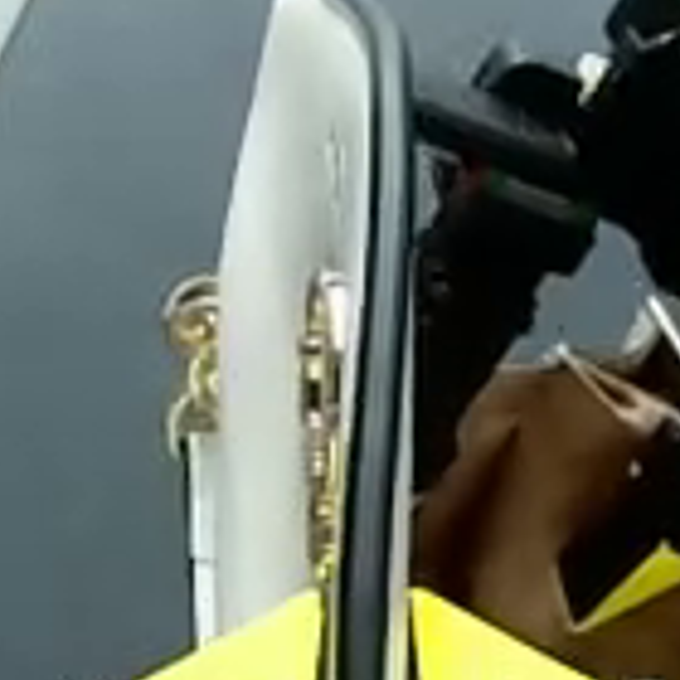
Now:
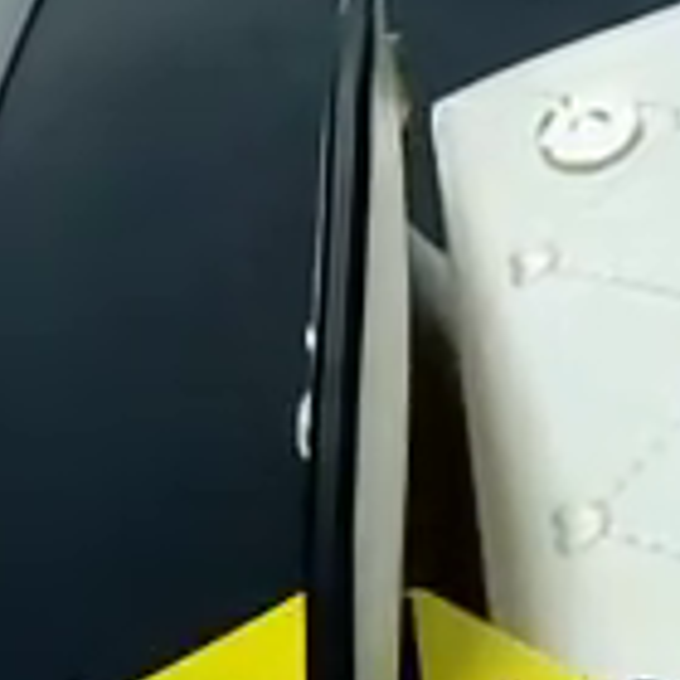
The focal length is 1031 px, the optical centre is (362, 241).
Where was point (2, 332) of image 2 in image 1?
out of view
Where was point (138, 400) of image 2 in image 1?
[25, 610]
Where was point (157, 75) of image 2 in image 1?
[56, 300]
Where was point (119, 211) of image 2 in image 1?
[13, 429]
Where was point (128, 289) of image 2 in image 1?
[19, 507]
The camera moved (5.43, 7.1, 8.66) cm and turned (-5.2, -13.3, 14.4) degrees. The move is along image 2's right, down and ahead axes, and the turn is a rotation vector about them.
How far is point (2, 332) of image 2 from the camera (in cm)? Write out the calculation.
Same point in image 1: out of view, so can't triangulate
Estimated depth ≈ 32.2 cm
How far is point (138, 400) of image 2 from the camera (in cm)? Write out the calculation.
Same point in image 1: (25, 610)
Lens distortion: too large to triangulate
Estimated depth ≈ 27.2 cm
